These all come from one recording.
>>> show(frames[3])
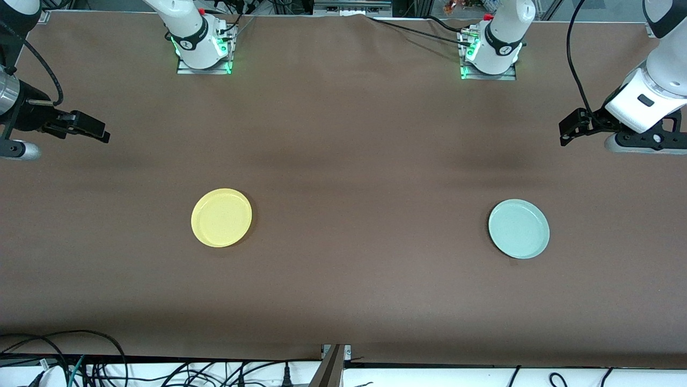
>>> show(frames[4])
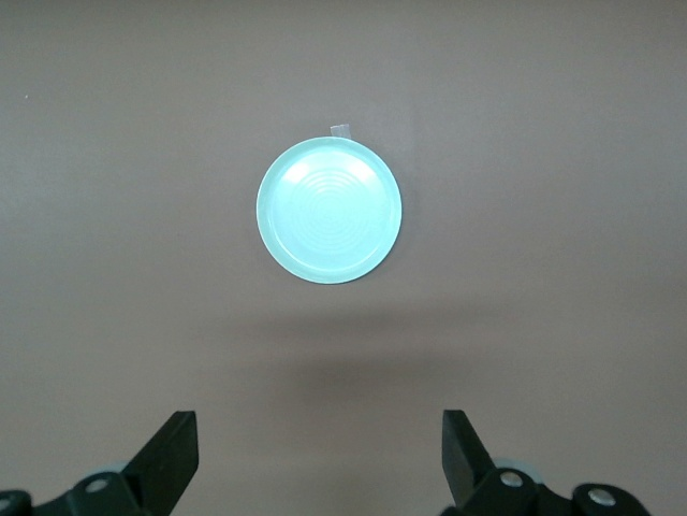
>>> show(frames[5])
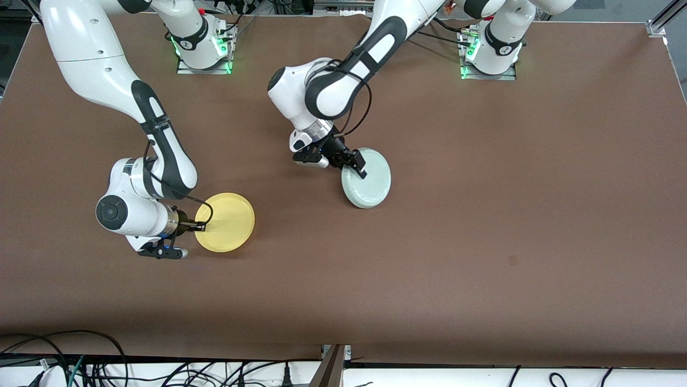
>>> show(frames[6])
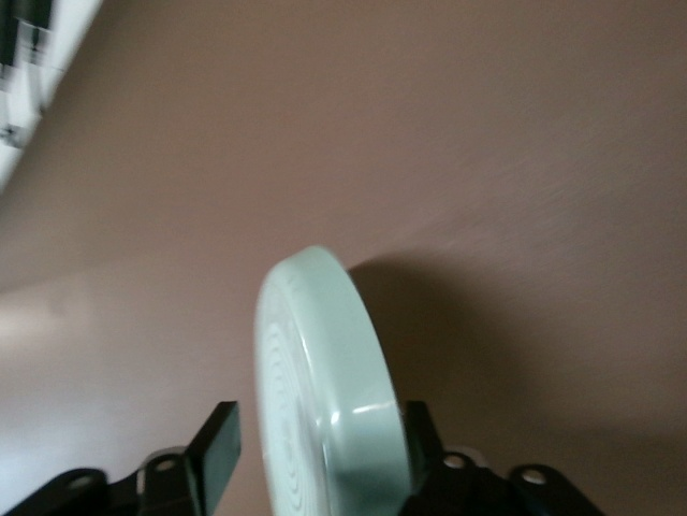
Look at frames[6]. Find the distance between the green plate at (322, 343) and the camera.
143 mm
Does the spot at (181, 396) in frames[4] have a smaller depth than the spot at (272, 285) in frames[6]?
nope
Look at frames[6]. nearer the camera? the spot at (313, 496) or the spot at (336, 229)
the spot at (313, 496)
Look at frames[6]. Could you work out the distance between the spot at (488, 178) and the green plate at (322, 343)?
120 mm
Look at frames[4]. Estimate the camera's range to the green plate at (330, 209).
535 mm
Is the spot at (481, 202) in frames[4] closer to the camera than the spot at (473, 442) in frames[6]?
nope
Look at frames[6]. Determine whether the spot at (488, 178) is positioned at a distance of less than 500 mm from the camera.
yep
